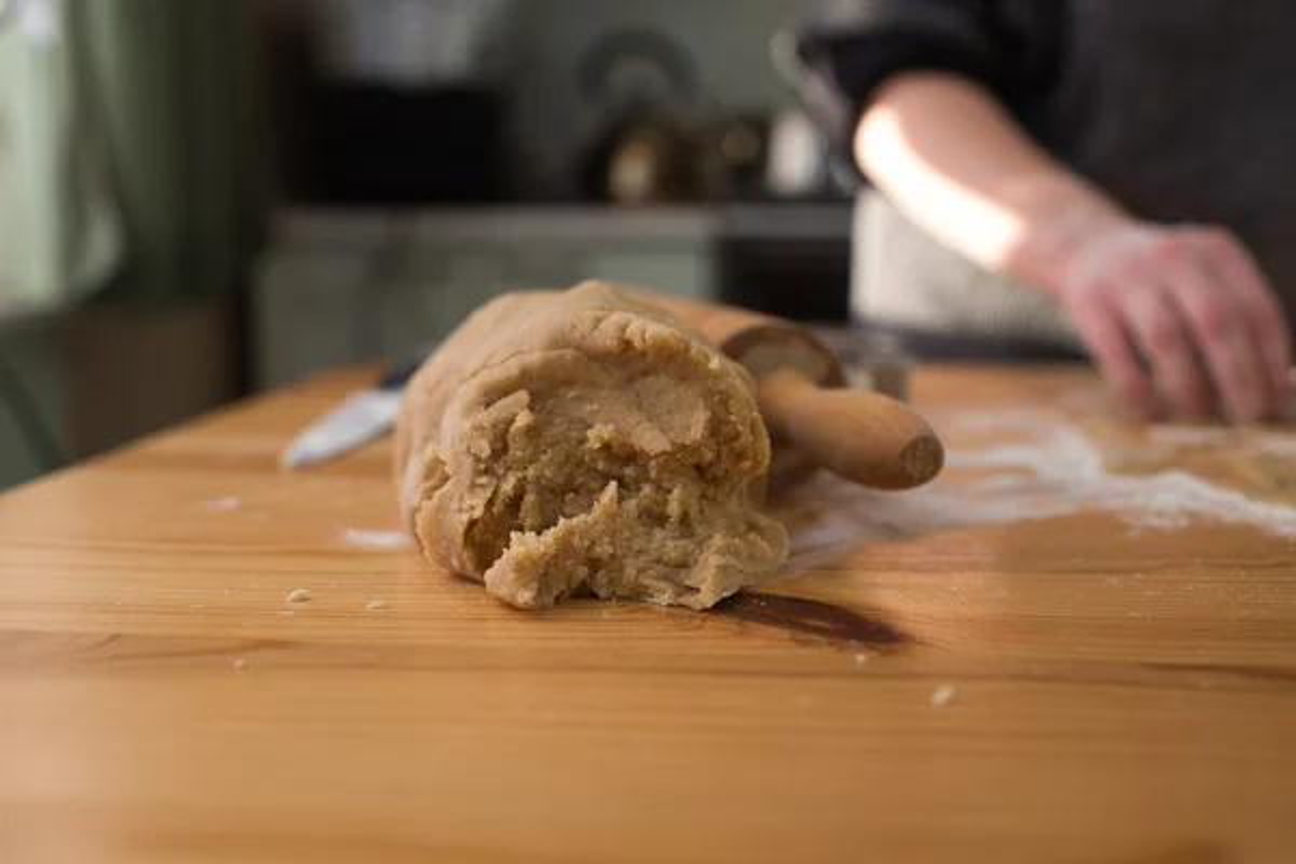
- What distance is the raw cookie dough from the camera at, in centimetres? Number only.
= 64.4
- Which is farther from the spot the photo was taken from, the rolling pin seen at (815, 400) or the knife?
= knife
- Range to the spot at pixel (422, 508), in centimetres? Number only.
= 65.0
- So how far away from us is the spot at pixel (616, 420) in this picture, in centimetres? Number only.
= 64.3
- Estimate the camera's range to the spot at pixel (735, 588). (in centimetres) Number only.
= 63.9
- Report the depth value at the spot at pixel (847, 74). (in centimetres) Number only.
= 110.4
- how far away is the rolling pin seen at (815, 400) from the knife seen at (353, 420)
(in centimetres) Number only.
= 25.6
